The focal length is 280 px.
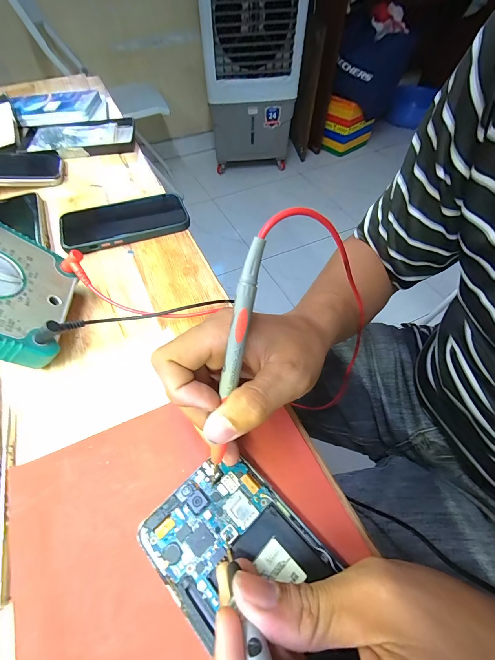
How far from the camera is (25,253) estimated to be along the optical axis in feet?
0.776

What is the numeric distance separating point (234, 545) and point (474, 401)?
0.268 m

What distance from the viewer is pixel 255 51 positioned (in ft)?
4.823

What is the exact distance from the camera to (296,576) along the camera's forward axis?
14.9 centimetres

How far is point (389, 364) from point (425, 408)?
0.080 metres

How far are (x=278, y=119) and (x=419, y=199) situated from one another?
177.0 cm

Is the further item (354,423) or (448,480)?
(354,423)

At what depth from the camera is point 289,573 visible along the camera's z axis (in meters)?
0.150

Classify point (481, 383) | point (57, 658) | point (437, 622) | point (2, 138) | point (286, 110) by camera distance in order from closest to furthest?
point (437, 622) < point (57, 658) < point (481, 383) < point (2, 138) < point (286, 110)

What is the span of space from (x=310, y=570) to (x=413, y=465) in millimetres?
276

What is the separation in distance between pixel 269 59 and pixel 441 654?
6.564 ft

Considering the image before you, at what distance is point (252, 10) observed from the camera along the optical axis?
4.514ft

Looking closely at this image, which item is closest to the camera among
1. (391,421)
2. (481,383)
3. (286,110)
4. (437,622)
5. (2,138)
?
(437,622)

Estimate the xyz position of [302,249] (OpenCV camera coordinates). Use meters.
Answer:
(0.269, -0.395, 1.462)

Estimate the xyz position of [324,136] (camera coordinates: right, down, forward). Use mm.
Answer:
(506, -1282, 2016)

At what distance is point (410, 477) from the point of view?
13.15 inches

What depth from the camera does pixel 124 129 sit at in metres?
0.524

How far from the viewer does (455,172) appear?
0.237 meters

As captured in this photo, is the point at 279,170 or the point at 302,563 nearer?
the point at 302,563

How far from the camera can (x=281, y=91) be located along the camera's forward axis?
5.163ft

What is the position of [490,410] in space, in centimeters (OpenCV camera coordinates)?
(22.8, 7.7, 26.9)

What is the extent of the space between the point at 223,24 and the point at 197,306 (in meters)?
1.773
